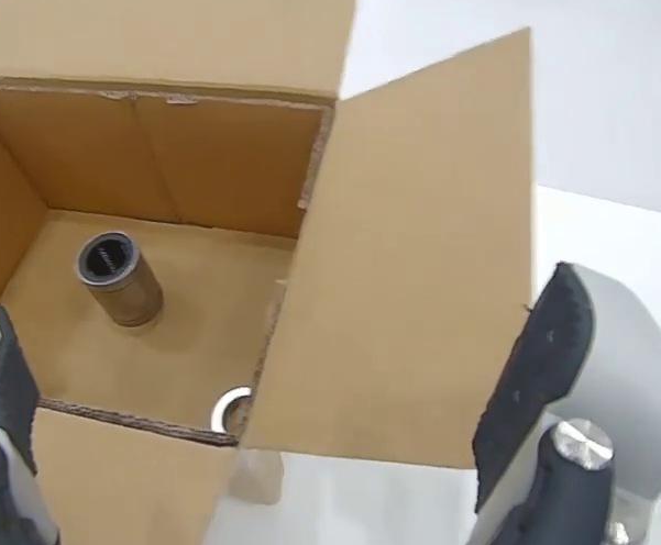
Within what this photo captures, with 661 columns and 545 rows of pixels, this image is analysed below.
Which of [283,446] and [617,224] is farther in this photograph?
[617,224]

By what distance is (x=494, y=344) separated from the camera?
204 mm

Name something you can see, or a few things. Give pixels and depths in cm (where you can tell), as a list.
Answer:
- ring [232, 409]
- cylinder [122, 277]: 38.5 cm

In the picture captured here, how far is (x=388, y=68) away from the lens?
1.583 metres

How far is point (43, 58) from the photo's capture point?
14.98 inches

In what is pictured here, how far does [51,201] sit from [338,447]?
1.409 ft

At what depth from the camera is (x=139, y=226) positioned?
493 mm

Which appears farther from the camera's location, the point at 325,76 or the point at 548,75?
the point at 548,75

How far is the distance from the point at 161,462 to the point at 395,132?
209 mm

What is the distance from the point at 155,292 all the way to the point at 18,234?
6.39 inches

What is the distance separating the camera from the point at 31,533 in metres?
0.070

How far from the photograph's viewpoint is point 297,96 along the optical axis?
350 mm

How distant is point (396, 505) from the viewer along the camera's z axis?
369 mm

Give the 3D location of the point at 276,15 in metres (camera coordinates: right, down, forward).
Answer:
(-0.040, -0.185, 0.369)

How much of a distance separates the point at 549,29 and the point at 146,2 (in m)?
1.613

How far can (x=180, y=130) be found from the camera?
0.393 m

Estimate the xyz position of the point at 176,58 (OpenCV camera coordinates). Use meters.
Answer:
(-0.112, -0.156, 0.368)
